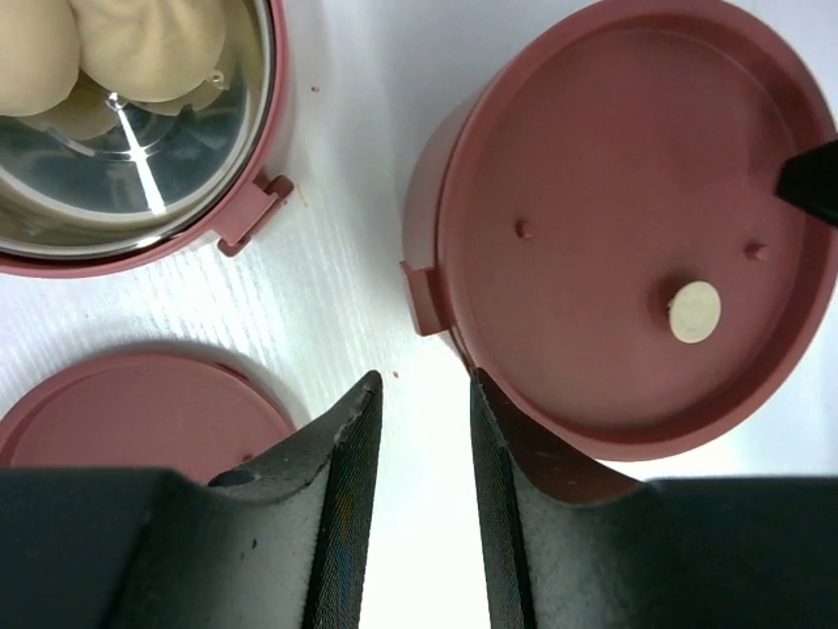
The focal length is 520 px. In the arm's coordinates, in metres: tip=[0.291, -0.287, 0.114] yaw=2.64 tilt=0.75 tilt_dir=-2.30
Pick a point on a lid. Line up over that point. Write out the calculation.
Lid: at (155, 409)
Going straight down, the gripper lands at: (380, 322)
Error right in the image ≈ -0.104 m
Error up in the image ≈ -0.035 m
Image right, in the arm's axes = (cos(yaw), sin(yaw)) = (cos(2.64), sin(2.64)) = (-0.877, 0.481)
Image up, in the arm's axes = (-sin(yaw), cos(yaw)) = (-0.481, -0.877)
Move = error right × image right + error up × image up = -0.104 × (-0.877, 0.481) + (-0.035) × (-0.481, -0.877) = (0.108, -0.019) m
Target = tip + move = (0.291, -0.287) + (0.108, -0.019) = (0.399, -0.306) m
Distance to move = √(0.108² + (-0.019)²) = 0.110 m
Lined up to begin with (within 0.02 m)? 0.110 ≥ 0.02, so no
